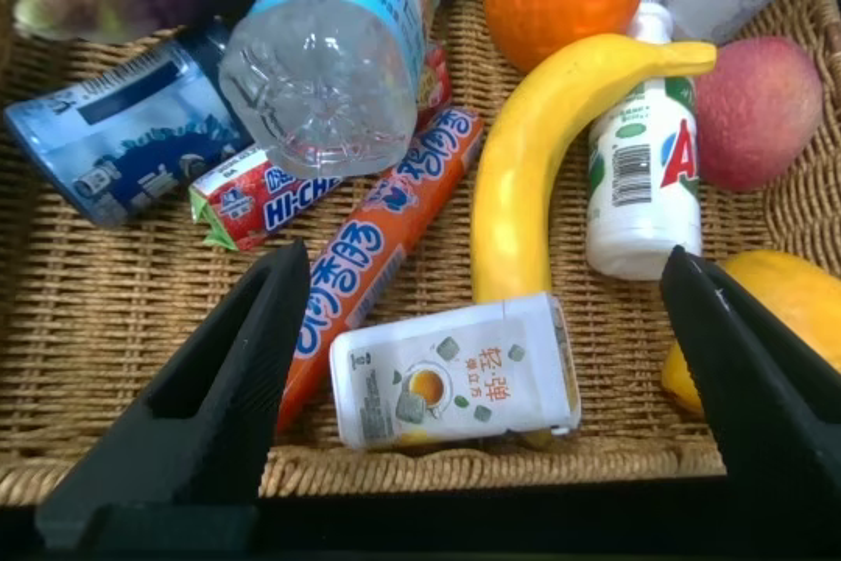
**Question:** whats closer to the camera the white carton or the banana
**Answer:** The white carton.

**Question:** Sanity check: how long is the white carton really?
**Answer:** 0.079 m.

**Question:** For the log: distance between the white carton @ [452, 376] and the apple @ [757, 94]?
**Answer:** 0.206 m.

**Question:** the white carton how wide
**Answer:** 0.041 m.

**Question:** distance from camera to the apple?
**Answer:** 0.241 m.

